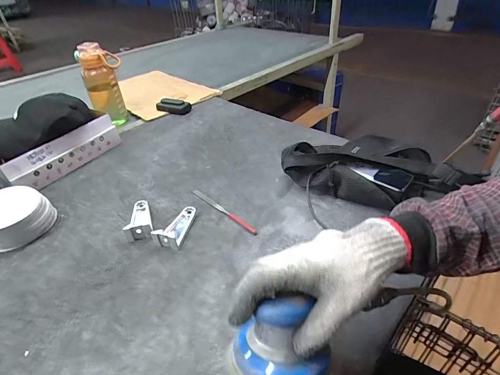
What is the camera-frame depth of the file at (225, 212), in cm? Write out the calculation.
Edge pixels: (193, 190), (257, 233)
Physical span parallel to the image plane ≈ 14.3 cm
Apparent span = sqrt((257 - 193)^2 + (233 - 190)^2) = 77 px
Focal length ≈ 300 px
Distance from the camera = focal length * physical span / apparent span = 300 * 14.3 / 77 = 55.7 cm
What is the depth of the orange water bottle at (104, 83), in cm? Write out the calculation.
Edge pixels: (90, 41), (120, 125)
Physical span parallel to the image plane ≈ 25.8 cm
Apparent span = sqrt((120 - 90)^2 + (125 - 41)^2) = 89 px
Distance from the camera = focal length * physical span / apparent span = 300 * 25.8 / 89 = 87.0 cm
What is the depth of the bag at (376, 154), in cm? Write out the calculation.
Edge pixels: (282, 153), (484, 180)
Physical span parallel to the image plane ≈ 39.3 cm
Apparent span = sqrt((484 - 282)^2 + (180 - 153)^2) = 204 px
Distance from the camera = focal length * physical span / apparent span = 300 * 39.3 / 204 = 57.8 cm
